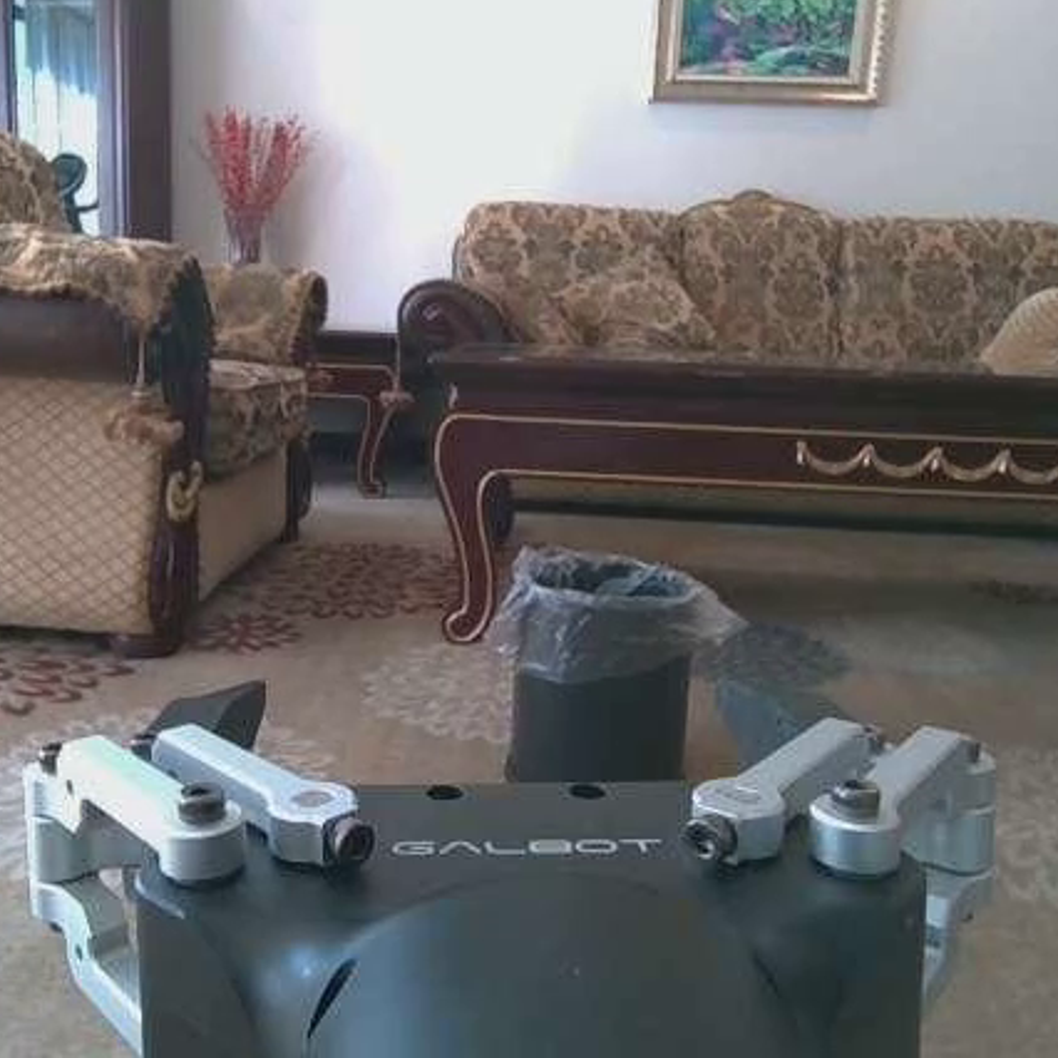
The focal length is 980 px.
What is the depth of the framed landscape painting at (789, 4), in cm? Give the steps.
Actual span ≈ 77.7 cm
Endpoints: (658, 2), (889, 6)
Span in the image = √((889 − 658)² + (6 − 2)²) = 231 px
Depth = focal length × actual span / span in the image = 980 × 77.7 / 231 = 329.6 cm
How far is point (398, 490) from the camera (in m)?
3.06
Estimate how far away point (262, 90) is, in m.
3.56
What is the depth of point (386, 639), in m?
1.70
